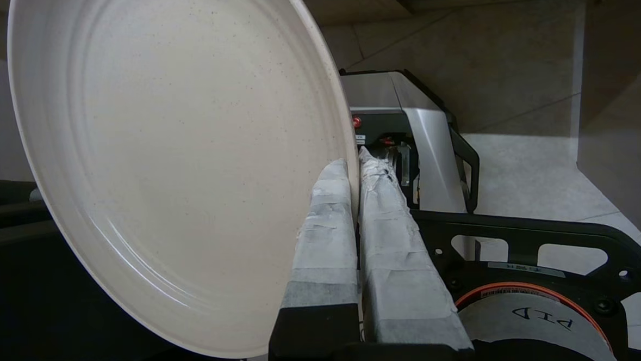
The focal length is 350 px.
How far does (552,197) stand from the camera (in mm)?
994

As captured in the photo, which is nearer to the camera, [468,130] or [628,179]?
[628,179]

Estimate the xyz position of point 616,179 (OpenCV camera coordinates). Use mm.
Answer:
(544, -2, 620)

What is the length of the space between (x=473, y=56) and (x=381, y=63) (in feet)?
0.888

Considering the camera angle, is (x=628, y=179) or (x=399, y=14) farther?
(x=399, y=14)

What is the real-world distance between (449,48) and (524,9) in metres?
0.202

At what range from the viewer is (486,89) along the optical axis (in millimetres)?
993

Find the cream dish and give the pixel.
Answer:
[182,152]

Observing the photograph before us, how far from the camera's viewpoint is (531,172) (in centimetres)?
99.9

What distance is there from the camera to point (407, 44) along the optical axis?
105.5 centimetres

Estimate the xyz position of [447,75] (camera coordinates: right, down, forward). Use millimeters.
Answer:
(378, -312, 1030)

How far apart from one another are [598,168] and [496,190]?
0.331m

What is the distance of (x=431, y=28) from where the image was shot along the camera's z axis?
1012 mm

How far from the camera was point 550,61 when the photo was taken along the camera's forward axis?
908mm

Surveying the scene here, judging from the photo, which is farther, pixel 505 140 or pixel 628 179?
pixel 505 140

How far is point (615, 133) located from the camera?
633mm

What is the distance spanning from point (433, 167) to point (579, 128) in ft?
1.426

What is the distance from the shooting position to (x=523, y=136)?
98.4 centimetres
